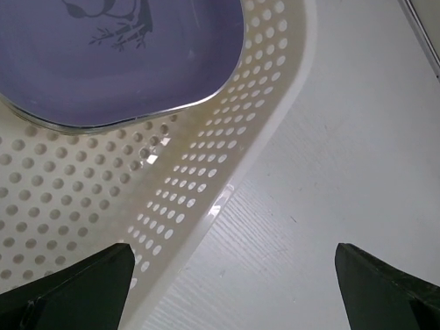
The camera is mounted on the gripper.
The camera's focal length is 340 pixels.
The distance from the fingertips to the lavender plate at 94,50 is 13.5 centimeters.
